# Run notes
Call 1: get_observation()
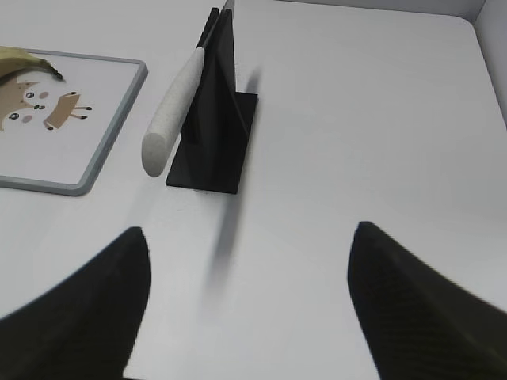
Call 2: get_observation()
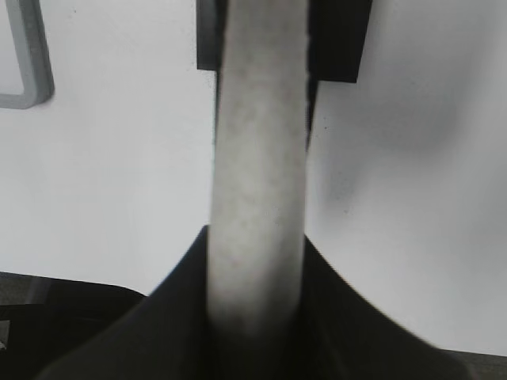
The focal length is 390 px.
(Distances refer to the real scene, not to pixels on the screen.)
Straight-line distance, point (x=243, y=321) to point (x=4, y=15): 190 mm.
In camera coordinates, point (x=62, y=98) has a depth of 211 mm.
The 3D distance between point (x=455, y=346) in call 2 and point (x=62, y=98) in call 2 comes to 310 mm.
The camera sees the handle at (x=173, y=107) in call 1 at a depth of 290 mm.
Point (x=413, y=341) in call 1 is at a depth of 80 mm.
